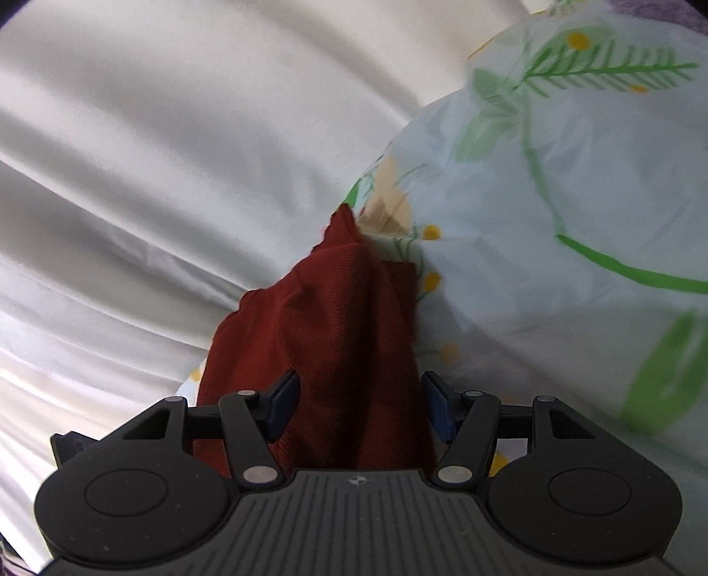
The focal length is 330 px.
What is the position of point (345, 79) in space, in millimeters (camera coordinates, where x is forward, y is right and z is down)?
(249, -12, -199)

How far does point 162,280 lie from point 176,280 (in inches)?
0.86

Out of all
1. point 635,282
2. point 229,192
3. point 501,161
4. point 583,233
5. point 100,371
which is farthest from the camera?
point 100,371

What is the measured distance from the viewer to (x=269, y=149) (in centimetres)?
29.5

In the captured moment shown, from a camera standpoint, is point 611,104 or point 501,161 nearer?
point 611,104

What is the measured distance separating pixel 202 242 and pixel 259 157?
136 mm

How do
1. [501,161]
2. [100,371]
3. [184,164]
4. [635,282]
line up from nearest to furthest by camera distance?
[635,282] → [501,161] → [184,164] → [100,371]

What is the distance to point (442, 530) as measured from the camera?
0.042 metres

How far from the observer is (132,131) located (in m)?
0.237

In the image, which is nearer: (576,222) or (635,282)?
(635,282)

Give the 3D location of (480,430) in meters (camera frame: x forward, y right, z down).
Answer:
(0.072, 0.029, 0.031)

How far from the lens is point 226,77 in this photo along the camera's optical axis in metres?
0.226

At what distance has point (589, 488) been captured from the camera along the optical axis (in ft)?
0.145

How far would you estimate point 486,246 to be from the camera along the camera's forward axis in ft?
0.490

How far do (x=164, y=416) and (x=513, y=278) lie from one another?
0.141m

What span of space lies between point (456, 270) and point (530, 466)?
0.386ft

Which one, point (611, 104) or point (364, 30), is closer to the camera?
point (611, 104)

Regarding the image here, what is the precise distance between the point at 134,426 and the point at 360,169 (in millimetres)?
322

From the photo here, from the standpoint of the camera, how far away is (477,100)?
162 millimetres

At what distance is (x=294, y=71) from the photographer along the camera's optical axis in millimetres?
235

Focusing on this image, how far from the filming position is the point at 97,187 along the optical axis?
0.876ft

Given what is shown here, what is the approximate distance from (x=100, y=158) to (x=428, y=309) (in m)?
0.355

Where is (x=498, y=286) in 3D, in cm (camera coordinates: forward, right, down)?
(13.8, 6.2, -0.7)
